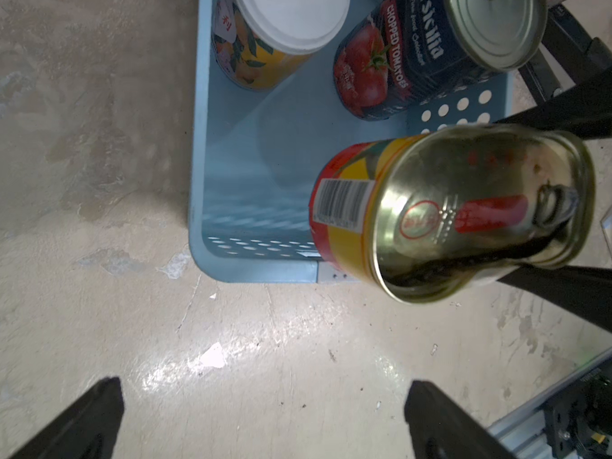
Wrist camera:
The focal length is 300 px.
(1) Follow the gripper's pointing line: does it get within 0.02 meters of the light blue basket at (x=268, y=138)? Reply YES or NO.
Solution: NO
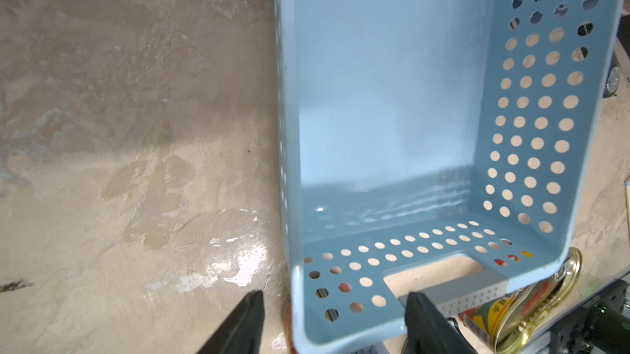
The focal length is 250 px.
(2) Follow the gripper's pointing line: does it get within 0.05 meters of the light blue basket at (x=433, y=154)? Reply YES or NO.
Solution: NO
